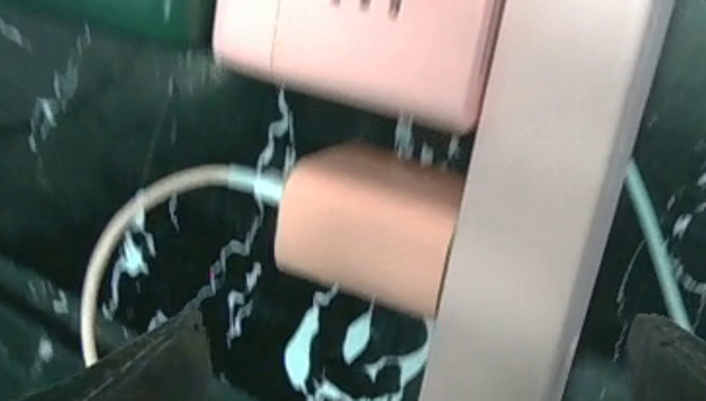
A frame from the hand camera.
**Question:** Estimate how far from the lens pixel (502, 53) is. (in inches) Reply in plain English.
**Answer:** Measured from the camera, pixel (502, 53) is 6.2 in away.

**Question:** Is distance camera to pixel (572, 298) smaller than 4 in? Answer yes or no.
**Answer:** No

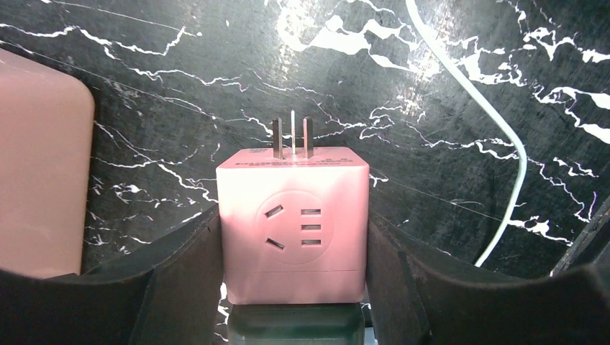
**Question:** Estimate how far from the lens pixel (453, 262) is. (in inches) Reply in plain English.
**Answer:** Measured from the camera, pixel (453, 262) is 3.2 in away.

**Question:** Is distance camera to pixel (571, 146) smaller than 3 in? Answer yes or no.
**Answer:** No

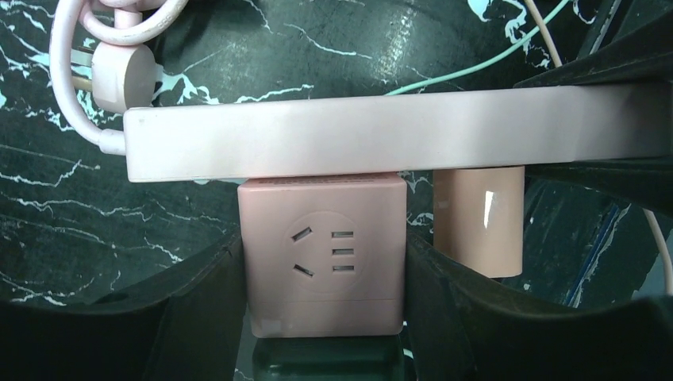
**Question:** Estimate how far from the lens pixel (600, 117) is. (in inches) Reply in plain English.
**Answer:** Measured from the camera, pixel (600, 117) is 4.7 in away.

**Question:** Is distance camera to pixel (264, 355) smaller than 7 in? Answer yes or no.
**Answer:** Yes

